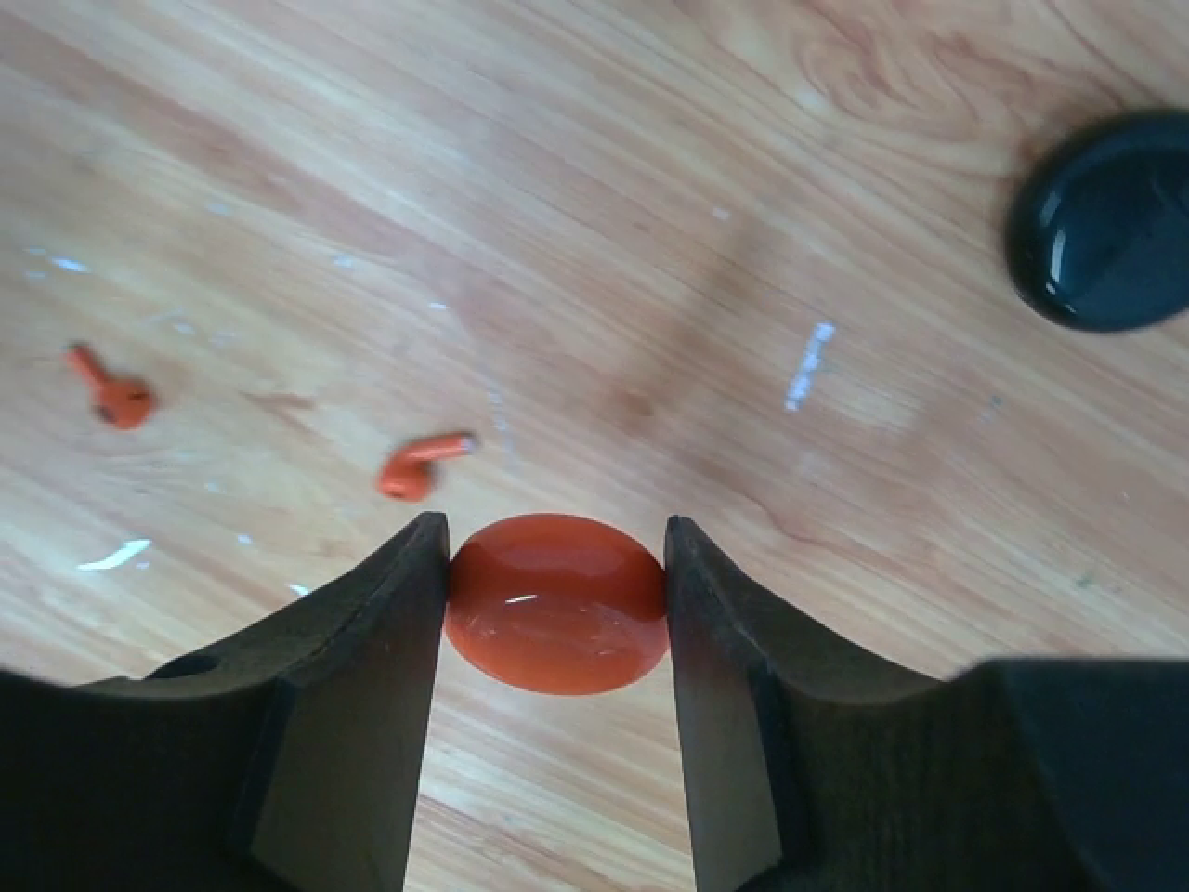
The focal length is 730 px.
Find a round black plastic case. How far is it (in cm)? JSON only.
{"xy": [1106, 220], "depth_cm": 15.7}
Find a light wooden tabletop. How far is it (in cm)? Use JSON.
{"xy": [614, 223], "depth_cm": 19.0}
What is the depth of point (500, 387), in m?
0.213
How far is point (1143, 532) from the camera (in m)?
0.204
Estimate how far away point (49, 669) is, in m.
0.289
